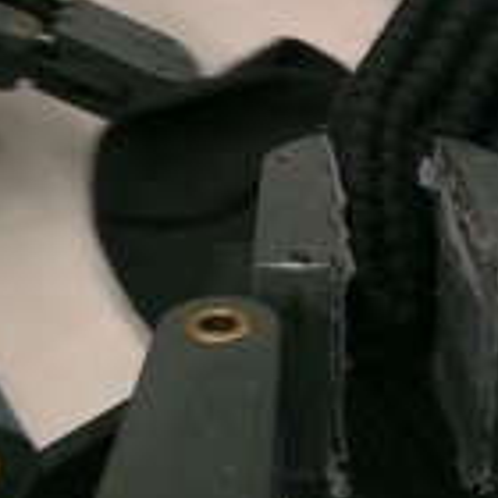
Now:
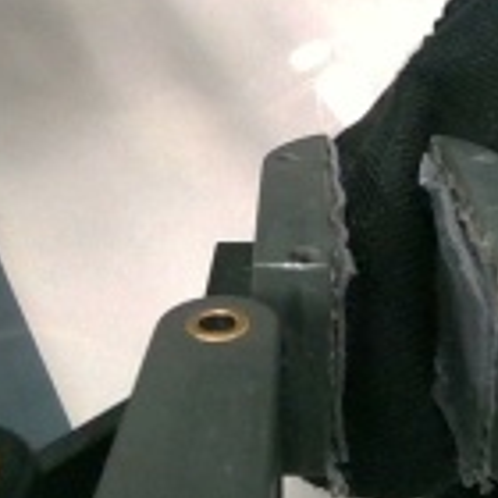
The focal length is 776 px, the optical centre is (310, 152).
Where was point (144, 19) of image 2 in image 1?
[29, 114]
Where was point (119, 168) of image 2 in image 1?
[14, 215]
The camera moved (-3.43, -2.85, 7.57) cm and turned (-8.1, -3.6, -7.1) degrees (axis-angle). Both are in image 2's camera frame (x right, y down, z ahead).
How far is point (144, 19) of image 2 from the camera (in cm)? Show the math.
Same point in image 1: (29, 114)
Lens distortion: small
Corrected for the turn = (29, 114) rotated by (8.1, 3.6, 7.1) degrees = (92, -27)
Disparity in x = 92 - 144 = -52 px
Pixels from centre = 92 - 310 = -218 px
Depth = (focal length * move right - pixels from centre * move ahead) / disparity = (776 * (-3.43) - (-218) * 7.57) / (-52) = (-2661.68 - (-1650.26)) / (-52) = -1011.42 / (-52) = 19.5 cm
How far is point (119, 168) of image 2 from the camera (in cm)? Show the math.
Same point in image 1: (14, 215)
Lens distortion: small
Corrected for the turn = (14, 215) rotated by (8.1, 3.6, 7.1) degrees = (69, 72)
Disparity in y = 72 - 168 = -96 px
Pixels from centre = 72 - 152 = -80 px
Depth = (focal length * move down - pixels from centre * move ahead) / disparity = (776 * (-2.85) - (-80) * 7.57) / (-96) = (-2211.6 - (-605.6)) / (-96) = -1606 / (-96) = 16.7 cm
